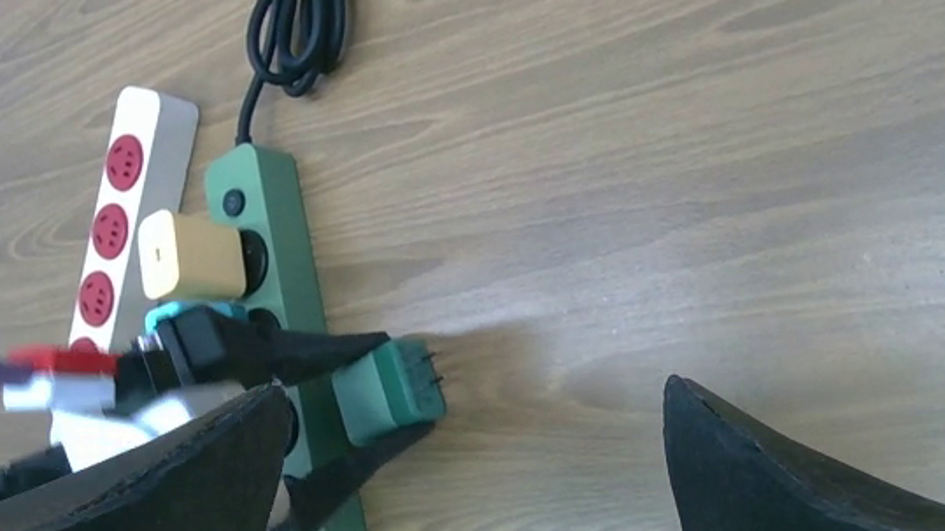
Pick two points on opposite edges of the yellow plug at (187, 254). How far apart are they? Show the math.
Physical size: about 4.8 cm
Endpoints: (141, 255), (242, 253)
Size in the image = sqrt((242 - 141)^2 + (255 - 253)^2) = 101 px
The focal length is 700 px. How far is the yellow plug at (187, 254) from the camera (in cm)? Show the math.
Depth = focal length * physical size / size in the image = 700 * 4.8 / 101 = 33.3 cm
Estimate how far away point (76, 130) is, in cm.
52.3
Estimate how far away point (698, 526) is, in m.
0.123
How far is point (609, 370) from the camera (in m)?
0.299
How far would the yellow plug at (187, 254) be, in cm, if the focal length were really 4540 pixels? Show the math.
Depth = focal length * physical size / size in the image = 4540 * 4.8 / 101 = 215.8 cm
